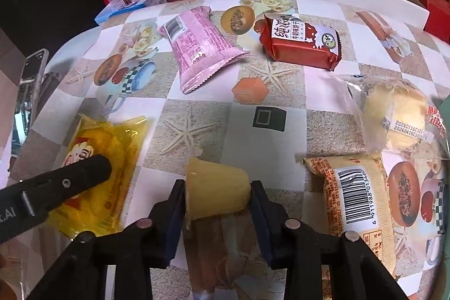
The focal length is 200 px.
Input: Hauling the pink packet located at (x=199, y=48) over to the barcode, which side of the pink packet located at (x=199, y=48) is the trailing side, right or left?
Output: Left.
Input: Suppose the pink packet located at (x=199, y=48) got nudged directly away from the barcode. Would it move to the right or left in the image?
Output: Left.
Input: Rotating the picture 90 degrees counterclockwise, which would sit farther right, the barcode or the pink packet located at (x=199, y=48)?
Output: The barcode.
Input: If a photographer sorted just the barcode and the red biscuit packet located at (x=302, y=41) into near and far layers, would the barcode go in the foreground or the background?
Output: The foreground.
